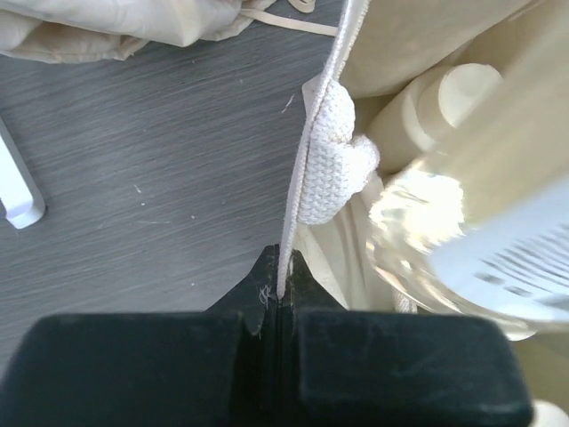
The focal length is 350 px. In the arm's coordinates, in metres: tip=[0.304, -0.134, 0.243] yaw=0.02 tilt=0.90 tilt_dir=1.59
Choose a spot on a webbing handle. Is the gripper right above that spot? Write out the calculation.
Webbing handle: pixel (331, 169)
Going straight down, the gripper lands at: (279, 234)
Offset right in the picture ≈ 0.016 m
Offset up in the picture ≈ 0.030 m
Picture right, in the arm's axes = (cos(yaw), sin(yaw)) = (cos(0.02), sin(0.02)) = (1.000, 0.020)
Picture up, in the arm's axes = (-sin(yaw), cos(yaw)) = (-0.020, 1.000)
Move = offset right * picture right + offset up * picture up = 0.016 * (1.000, 0.020) + 0.030 * (-0.020, 1.000) = (0.015, 0.030) m
New position = tip + move = (0.304, -0.134) + (0.015, 0.030) = (0.319, -0.104) m
Length of the move = sqrt(0.015^2 + 0.030^2) = 0.034 m
Lined up (within 0.02 m)? 0.034 >= 0.02, so no
